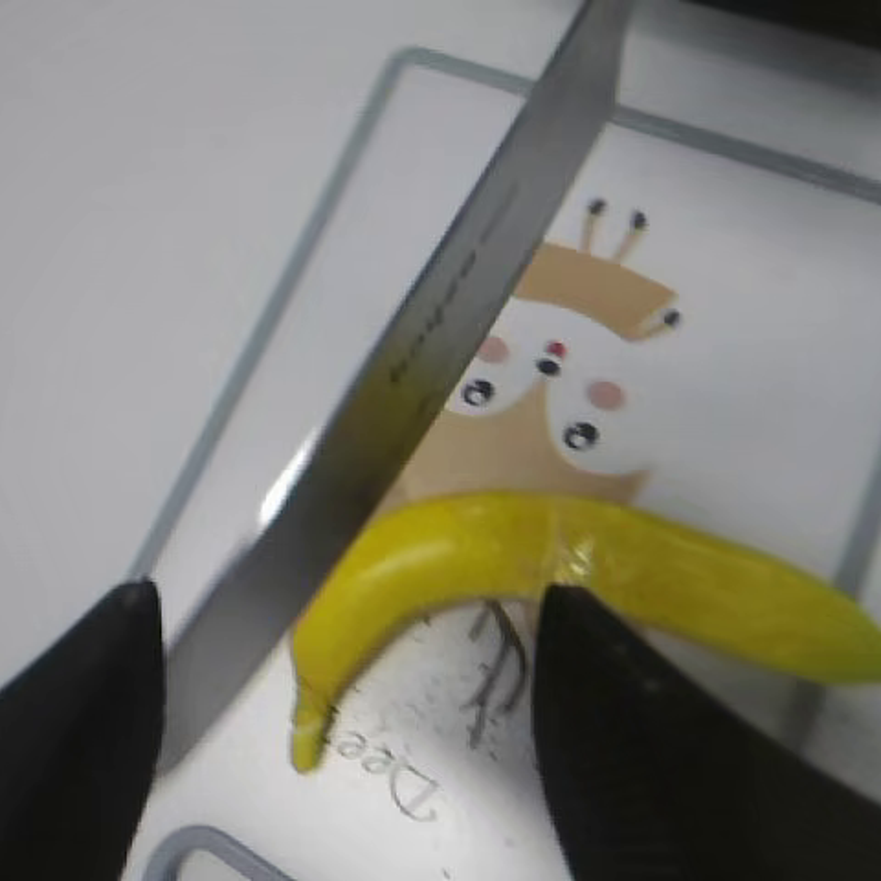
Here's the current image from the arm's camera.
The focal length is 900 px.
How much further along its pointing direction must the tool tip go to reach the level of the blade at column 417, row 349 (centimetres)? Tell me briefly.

I'd say 23.3 centimeters.

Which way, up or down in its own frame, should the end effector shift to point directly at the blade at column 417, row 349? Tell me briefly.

Go down.

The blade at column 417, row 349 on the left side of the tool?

no

